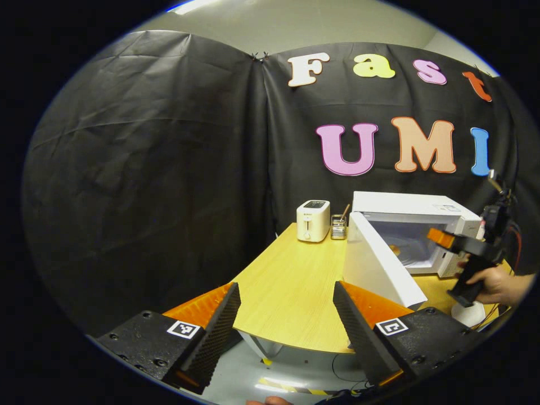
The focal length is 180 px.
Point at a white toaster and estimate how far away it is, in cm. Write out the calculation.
Pixel: (314, 211)
Opposite edges: (296, 221), (329, 221)
Apparent span = 329 - 296 = 33 px
True span ~ 13.2 cm
Distance = focal length * true span / apparent span = 180 * 13.2 / 33 = 72.0 cm
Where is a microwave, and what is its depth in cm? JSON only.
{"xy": [404, 221], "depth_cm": 39.5}
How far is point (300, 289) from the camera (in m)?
0.44
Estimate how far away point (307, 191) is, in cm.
93.5
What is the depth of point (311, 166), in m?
0.89
